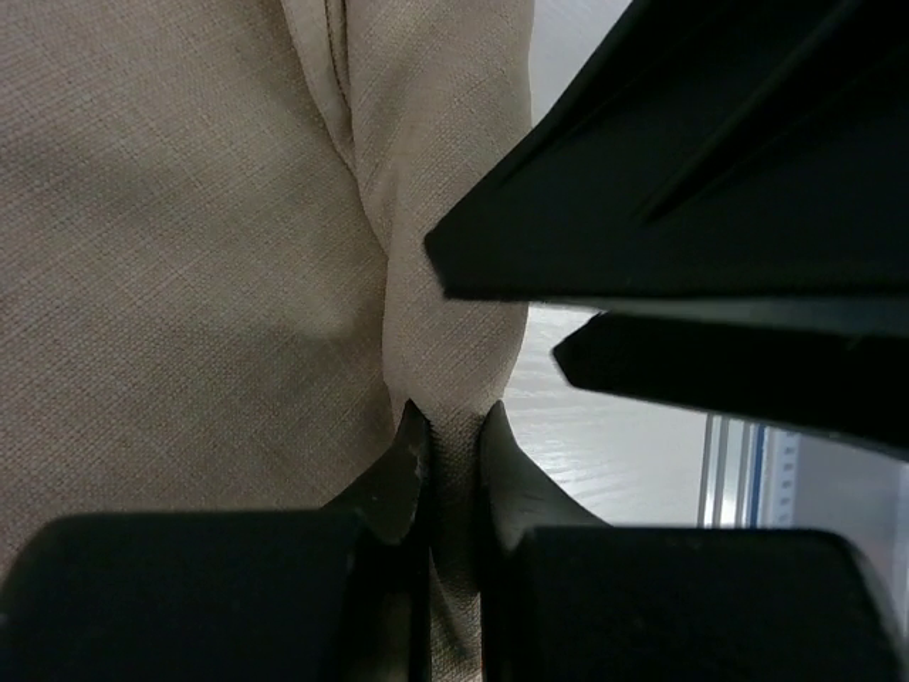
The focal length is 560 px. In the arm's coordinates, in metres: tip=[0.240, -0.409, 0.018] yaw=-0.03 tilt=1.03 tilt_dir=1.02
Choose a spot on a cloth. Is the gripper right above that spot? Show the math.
Cloth: pixel (229, 171)
Going straight down, the gripper lands at: (425, 407)
Offset right in the image ≈ -0.054 m
Offset up in the image ≈ 0.057 m
Image right, in the arm's axes = (cos(yaw), sin(yaw)) = (cos(-0.03), sin(-0.03)) = (1.000, -0.030)
Image up, in the arm's axes = (-sin(yaw), cos(yaw)) = (0.030, 1.000)
Move = offset right * image right + offset up * image up = -0.054 * (1.000, -0.030) + 0.057 * (0.030, 1.000) = (-0.052, 0.059) m
Target = tip + move = (0.240, -0.409) + (-0.052, 0.059) = (0.188, -0.350) m
Length of the move = sqrt((-0.052)^2 + 0.059^2) = 0.079 m
Lined up (within 0.02 m)? 0.079 >= 0.02, so no
